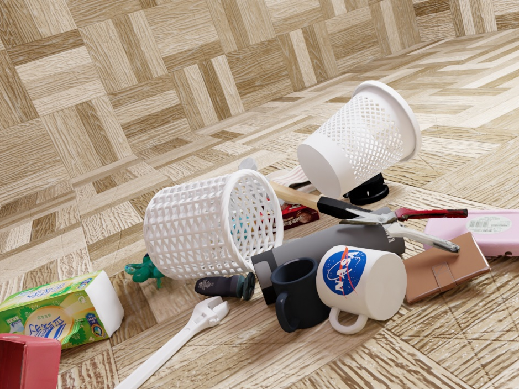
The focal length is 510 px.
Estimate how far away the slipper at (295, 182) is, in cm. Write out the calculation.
Edge pixels: (279, 170), (296, 204)
Real size across the line of sight ≈ 8.9 cm
Apparent size = √((296 - 279)² + (204 - 170)²) = 38 px
Depth = focal length · real size / apparent size = 510 · 8.9 / 38 = 119.4 cm
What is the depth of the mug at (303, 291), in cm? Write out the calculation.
Edge pixels: (289, 261), (307, 328)
Real size across the line of sight ≈ 9.9 cm
Apparent size = √((307 - 289)² + (328 - 261)²) = 69 px
Depth = focal length · real size / apparent size = 510 · 9.9 / 69 = 73.2 cm
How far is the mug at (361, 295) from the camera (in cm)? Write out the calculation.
Edge pixels: (316, 285), (407, 285)
Real size across the line of sight ≈ 12.6 cm
Apparent size = 407 - 316 = 91 px
Depth = focal length · real size / apparent size = 510 · 12.6 / 91 = 70.6 cm
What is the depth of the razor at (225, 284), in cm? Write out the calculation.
Edge pixels: (196, 281), (254, 287)
Real size across the line of sight ≈ 10.2 cm
Apparent size = √((254 - 196)² + (287 - 281)²) = 58 px
Depth = focal length · real size / apparent size = 510 · 10.2 / 58 = 89.7 cm
